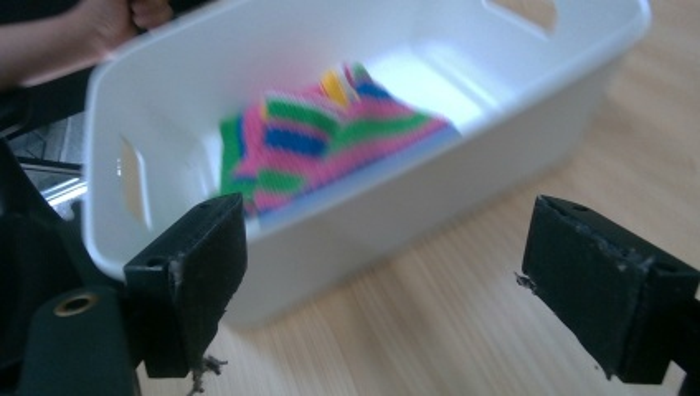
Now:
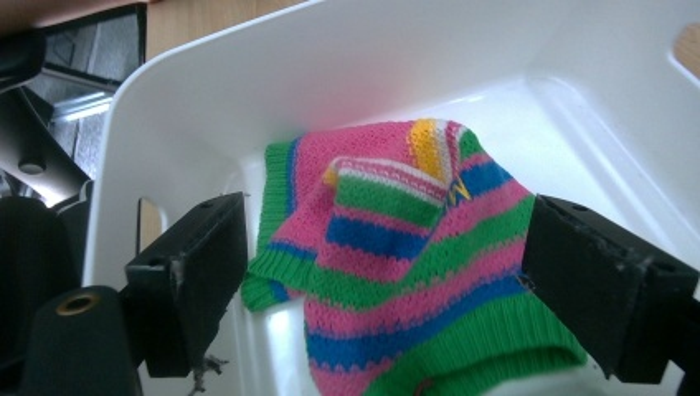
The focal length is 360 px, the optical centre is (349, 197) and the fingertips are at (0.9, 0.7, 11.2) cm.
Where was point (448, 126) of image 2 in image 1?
[344, 65]
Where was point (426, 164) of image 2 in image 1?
[333, 94]
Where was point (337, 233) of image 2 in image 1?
[271, 139]
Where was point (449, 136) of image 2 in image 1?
[347, 71]
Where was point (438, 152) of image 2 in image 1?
[340, 84]
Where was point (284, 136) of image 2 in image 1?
[232, 112]
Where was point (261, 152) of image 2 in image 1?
[217, 130]
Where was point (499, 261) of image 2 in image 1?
[394, 143]
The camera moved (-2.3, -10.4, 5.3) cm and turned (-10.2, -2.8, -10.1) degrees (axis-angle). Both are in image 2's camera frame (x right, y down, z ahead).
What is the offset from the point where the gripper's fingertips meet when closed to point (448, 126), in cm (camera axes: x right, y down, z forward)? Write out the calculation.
In image 1: (344, 65)
Lens distortion: small
Corrected for the turn = (344, 65) rotated by (10.2, 2.8, 10.1) degrees = (393, -11)
Parallax in y = -11 − 126 = -137 px
Pixels from centre = -11 − 197 = -208 px
Depth = (focal length × move down − pixels from centre × move ahead) ÷ parallax = (360 × (-10.4) − (-208) × 5.3) ÷ (-137) = (-3744 − (-1102.4)) ÷ (-137) = -2641.6 ÷ (-137) = 19.3 cm
Right of the camera = (x − centre x) × depth ÷ focal length = (448 − 349) × 19.3 ÷ 360 = 5.3 cm
Down from the camera = (y − centre y) × depth ÷ focal length = (126 − 197) × 19.3 ÷ 360 = -3.8 cm
From the fingertips = (right, down, depth) − fingertips = (5.3, -3.8, 19.3) − (0.9, 0.7, 11.2) = (4.4, -4.5, 8.1) cm
Between the fingers? no
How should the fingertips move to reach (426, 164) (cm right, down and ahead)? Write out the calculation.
In image 1: (333, 94)
Lens distortion: small
Corrected for the turn = (333, 94) rotated by (10.2, 2.8, 10.1) degrees = (376, 21)
Parallax in y = 21 − 164 = -143 px
Pixels from centre = 21 − 197 = -176 px
Depth = (focal length × move down − pixels from centre × move ahead) ÷ parallax = (360 × (-10.4) − (-176) × 5.3) ÷ (-143) = (-3744 − (-932.8)) ÷ (-143) = -2811.2 ÷ (-143) = 19.7 cm
Right of the camera = (x − centre x) × depth ÷ focal length = (426 − 349) × 19.7 ÷ 360 = 4.2 cm
Down from the camera = (y − centre y) × depth ÷ focal length = (164 − 197) × 19.7 ÷ 360 = -1.8 cm
From the fingertips = (right, down, depth) − fingertips = (4.2, -1.8, 19.7) − (0.9, 0.7, 11.2) = (3.3, -2.5, 8.5) cm
Between the fingers? no
